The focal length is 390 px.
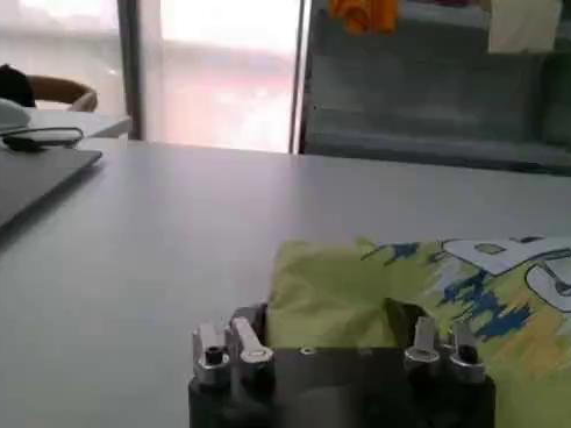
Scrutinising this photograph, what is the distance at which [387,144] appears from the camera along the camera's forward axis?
111.7 cm

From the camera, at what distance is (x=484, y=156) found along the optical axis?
3.784 feet

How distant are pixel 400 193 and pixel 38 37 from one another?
178.8cm

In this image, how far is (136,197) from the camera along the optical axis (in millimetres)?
394

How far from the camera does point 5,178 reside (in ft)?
1.23

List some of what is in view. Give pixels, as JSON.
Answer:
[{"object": "T-shirt", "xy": [479, 306]}]

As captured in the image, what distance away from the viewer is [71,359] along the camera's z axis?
19.1 cm

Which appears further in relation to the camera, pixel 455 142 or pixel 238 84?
pixel 238 84

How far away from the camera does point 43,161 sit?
0.43 meters

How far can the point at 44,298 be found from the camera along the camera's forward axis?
23.4 cm

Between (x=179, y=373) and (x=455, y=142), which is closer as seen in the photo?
(x=179, y=373)

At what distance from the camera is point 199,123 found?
5.681ft

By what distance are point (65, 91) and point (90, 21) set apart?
32.0cm

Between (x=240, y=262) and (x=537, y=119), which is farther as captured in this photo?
(x=537, y=119)

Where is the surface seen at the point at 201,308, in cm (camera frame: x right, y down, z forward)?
(-5.0, 5.8, 23.5)

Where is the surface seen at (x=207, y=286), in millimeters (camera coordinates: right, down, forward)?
(-51, 48, 258)

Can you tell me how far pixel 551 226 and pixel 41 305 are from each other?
475 millimetres

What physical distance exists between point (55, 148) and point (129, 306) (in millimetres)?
340
